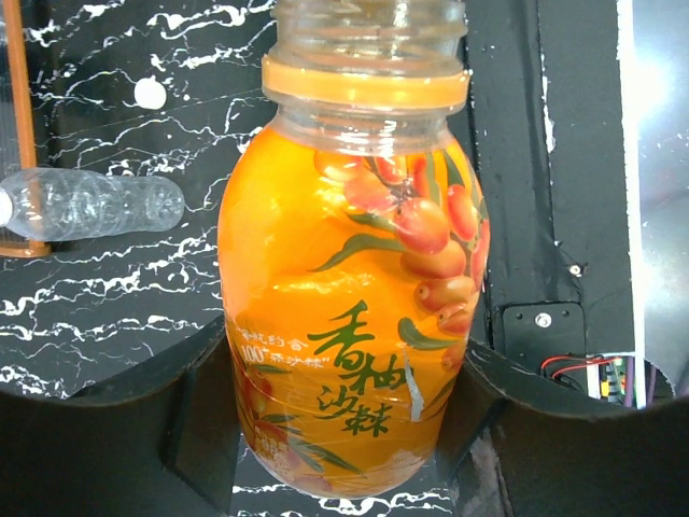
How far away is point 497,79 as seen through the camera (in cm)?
37.3

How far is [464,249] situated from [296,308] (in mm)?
35

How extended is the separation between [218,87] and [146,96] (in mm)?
93

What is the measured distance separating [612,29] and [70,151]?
600mm

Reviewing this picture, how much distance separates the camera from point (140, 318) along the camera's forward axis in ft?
1.774

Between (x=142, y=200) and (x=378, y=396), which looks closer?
(x=378, y=396)

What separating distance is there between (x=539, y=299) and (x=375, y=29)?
1.239 feet

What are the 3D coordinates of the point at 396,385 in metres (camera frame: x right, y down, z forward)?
(0.011, 0.026, 0.090)

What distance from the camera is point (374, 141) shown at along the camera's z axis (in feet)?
0.241

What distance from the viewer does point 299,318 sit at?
0.269 feet

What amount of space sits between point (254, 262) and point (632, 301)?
1.307 ft

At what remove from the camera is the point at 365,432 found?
96 millimetres

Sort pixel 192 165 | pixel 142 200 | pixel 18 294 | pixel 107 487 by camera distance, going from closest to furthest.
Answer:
pixel 107 487
pixel 142 200
pixel 192 165
pixel 18 294

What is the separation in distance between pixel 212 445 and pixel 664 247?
0.405 m

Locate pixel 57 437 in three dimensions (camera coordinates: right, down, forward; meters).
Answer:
(-0.032, 0.020, 0.047)

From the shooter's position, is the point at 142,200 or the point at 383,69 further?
the point at 142,200

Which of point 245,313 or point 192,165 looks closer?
point 245,313

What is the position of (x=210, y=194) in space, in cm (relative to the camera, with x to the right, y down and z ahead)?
(-15.5, -7.8, 47.8)

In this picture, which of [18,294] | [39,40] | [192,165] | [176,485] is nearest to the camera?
[176,485]

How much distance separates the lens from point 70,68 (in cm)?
50.4

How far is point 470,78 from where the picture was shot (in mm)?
379

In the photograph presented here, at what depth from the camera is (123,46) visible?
478 millimetres

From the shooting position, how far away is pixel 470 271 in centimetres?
8.5
